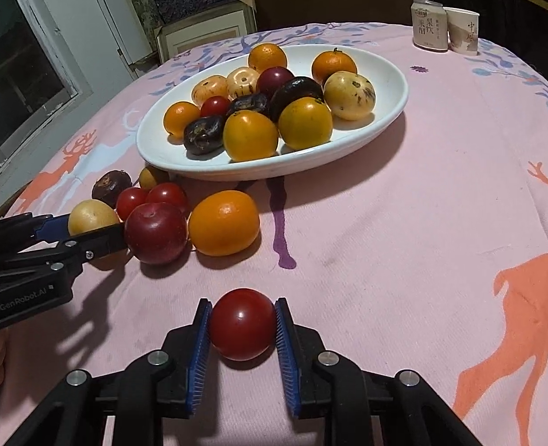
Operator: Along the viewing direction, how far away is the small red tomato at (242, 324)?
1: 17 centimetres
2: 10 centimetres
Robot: 2: 10 centimetres
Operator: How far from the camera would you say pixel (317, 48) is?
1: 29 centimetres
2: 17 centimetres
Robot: 1: 29 centimetres
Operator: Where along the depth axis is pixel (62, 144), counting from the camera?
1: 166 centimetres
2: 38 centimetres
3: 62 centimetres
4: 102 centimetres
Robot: 4: 102 centimetres
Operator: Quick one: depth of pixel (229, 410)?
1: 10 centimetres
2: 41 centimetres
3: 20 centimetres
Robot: 1: 10 centimetres
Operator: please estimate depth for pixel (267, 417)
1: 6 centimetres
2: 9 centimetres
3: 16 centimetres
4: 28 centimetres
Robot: 2: 9 centimetres
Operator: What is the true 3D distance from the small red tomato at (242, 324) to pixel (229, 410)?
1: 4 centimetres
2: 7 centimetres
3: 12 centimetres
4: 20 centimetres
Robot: 1: 4 centimetres
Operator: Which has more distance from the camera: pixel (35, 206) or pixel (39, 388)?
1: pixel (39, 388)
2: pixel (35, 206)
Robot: 2: pixel (35, 206)
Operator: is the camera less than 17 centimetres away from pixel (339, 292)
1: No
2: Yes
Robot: 2: Yes
